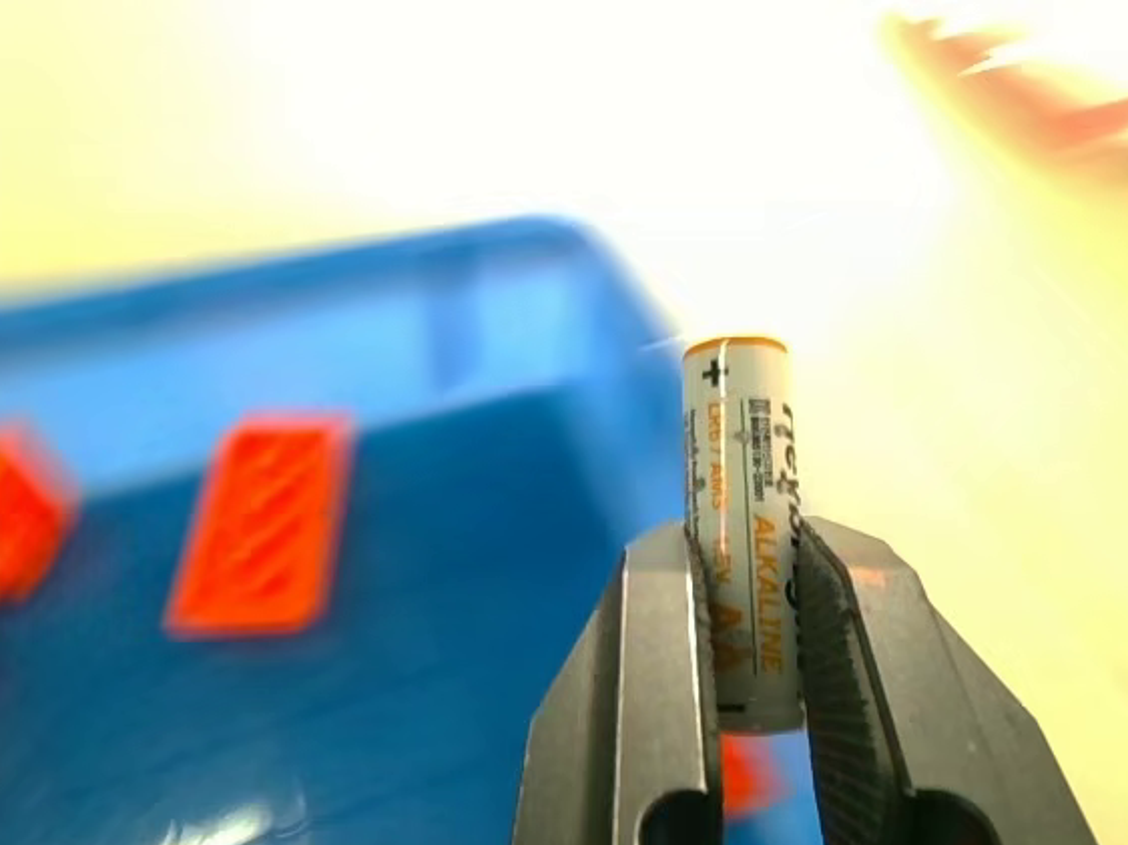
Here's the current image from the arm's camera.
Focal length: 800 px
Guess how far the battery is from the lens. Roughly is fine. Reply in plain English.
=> The depth is 95 millimetres.
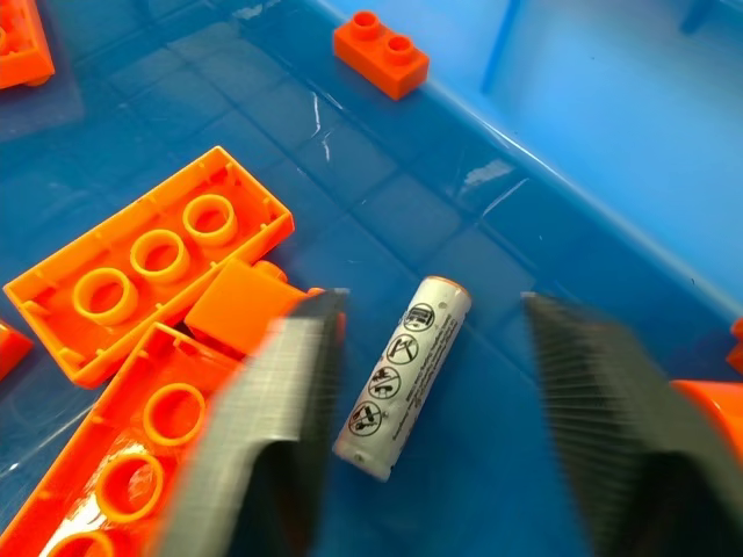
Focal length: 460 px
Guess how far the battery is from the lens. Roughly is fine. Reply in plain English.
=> The depth is 107 millimetres.
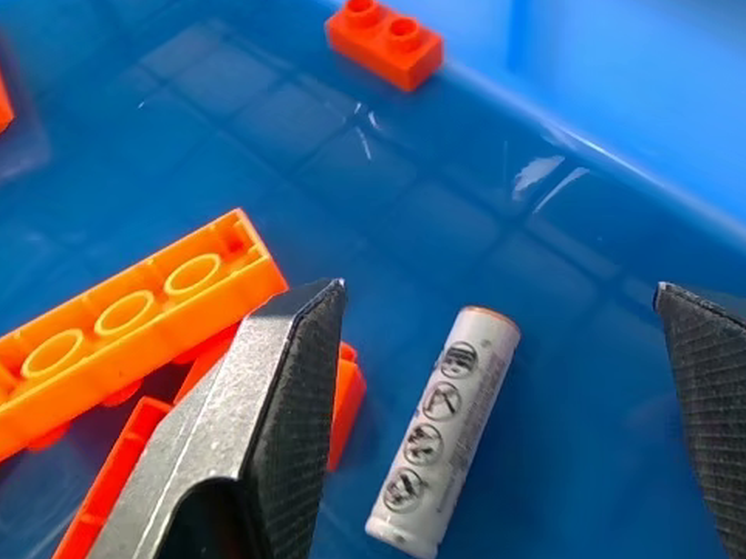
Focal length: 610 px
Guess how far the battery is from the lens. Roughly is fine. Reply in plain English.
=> The depth is 115 millimetres.
